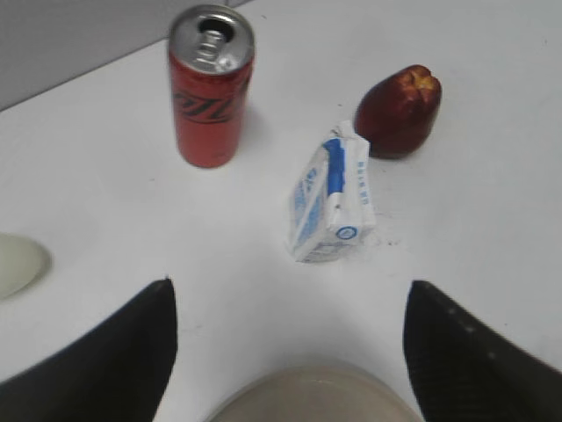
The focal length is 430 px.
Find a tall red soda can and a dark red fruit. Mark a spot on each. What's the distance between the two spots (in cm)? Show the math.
Tall red soda can: at (209, 87), depth ≈ 28.1 cm
Dark red fruit: at (397, 111), depth ≈ 37.5 cm
Gap in the image plane ≈ 14.7 cm
Depth gap = 37.5 − 28.1 = 9.4 cm
Straight-line distance = √(gap in the image plane² + depth gap²) = √(14.7² + 9.4²) = 17.4 cm
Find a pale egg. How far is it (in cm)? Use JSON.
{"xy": [16, 265], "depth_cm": 32.8}
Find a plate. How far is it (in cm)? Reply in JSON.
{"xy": [315, 399], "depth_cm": 31.7}
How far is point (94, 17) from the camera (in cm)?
38.4
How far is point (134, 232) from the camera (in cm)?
35.6
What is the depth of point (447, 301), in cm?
10.3
